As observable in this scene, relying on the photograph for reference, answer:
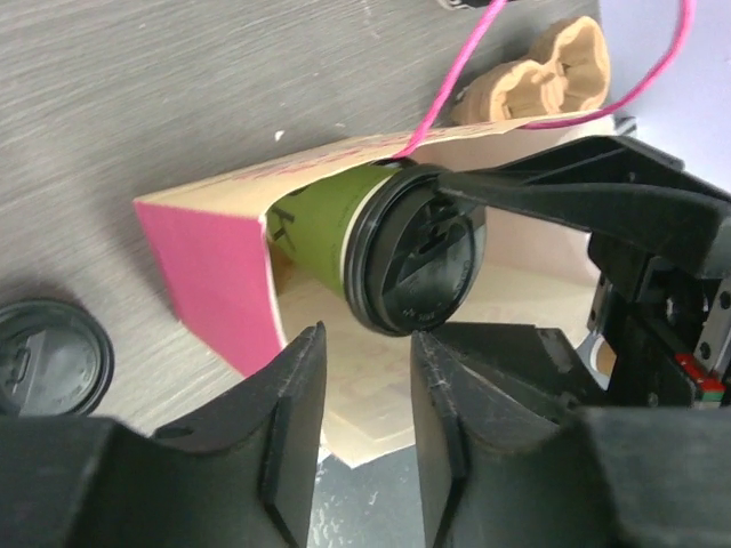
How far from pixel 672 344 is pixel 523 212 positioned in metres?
0.075

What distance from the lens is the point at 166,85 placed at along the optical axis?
387mm

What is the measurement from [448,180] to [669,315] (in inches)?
4.18

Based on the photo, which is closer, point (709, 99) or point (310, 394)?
point (310, 394)

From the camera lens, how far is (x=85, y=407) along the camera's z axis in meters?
0.347

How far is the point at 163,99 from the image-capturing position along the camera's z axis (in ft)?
1.269

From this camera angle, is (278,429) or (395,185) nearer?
(278,429)

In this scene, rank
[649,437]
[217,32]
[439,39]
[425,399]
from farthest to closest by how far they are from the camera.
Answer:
[439,39] → [217,32] → [425,399] → [649,437]

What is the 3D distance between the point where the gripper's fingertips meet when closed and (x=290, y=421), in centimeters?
5.9

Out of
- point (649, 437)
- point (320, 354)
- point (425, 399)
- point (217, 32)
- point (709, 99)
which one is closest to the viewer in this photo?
point (649, 437)

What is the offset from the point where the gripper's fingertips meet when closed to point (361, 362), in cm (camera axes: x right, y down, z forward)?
(-0.3, 3.3, 14.2)

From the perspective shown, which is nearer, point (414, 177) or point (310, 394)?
point (310, 394)

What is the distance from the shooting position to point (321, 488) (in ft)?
1.770

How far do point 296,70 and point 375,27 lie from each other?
0.322 feet

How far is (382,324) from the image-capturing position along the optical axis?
240mm

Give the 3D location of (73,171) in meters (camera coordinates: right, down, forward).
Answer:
(-0.213, -0.075, 0.362)

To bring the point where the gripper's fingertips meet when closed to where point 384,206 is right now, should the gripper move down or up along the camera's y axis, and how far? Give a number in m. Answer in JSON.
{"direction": "up", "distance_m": 0.049}

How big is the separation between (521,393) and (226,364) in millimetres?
309

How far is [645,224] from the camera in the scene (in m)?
0.162

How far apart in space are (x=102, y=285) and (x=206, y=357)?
10.8 centimetres

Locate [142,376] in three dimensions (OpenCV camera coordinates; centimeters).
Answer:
(-18.7, 8.6, 41.5)

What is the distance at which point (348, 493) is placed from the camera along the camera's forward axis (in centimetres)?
56.4

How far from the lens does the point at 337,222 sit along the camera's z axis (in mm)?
230

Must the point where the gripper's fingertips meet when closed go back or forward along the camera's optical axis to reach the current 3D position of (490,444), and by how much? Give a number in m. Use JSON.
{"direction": "back", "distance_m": 0.089}

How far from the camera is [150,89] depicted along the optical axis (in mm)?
380

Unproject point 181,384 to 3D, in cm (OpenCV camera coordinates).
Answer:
(-16.2, 9.7, 43.6)

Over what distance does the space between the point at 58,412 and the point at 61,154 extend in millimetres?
184
